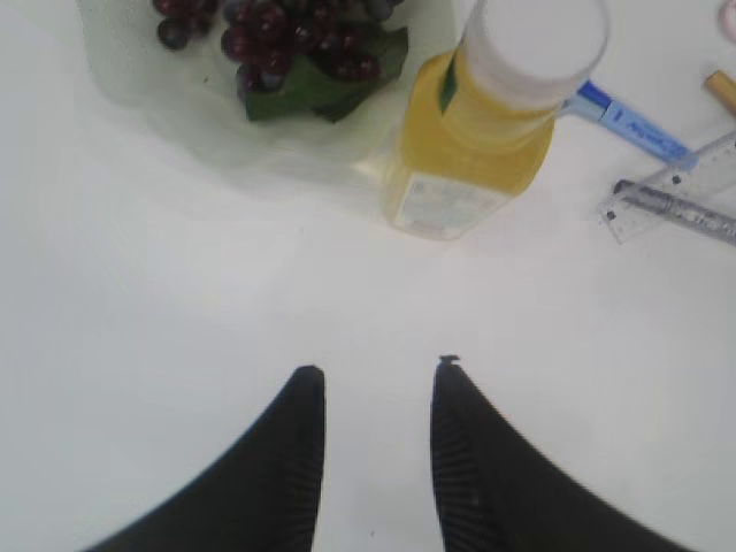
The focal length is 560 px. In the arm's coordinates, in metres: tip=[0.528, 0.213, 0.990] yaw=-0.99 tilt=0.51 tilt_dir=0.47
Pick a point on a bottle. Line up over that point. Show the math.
Bottle: at (487, 100)
Spot straight below the gripper: (349, 359)
Error right in the image ≈ 0.038 m
Error up in the image ≈ 0.089 m
Image right, in the arm's axes = (cos(yaw), sin(yaw)) = (cos(-0.99), sin(-0.99)) = (0.549, -0.836)
Image up, in the arm's axes = (-sin(yaw), cos(yaw)) = (0.836, 0.549)
Move = error right × image right + error up × image up = 0.038 × (0.549, -0.836) + 0.089 × (0.836, 0.549) = (0.095, 0.017) m
New position = tip + move = (0.528, 0.213) + (0.095, 0.017) = (0.623, 0.230) m
Length of the move = √(0.095² + 0.017²) = 0.097 m
Lined up already (within 0.02 m)? 0.097 ≥ 0.02, so no
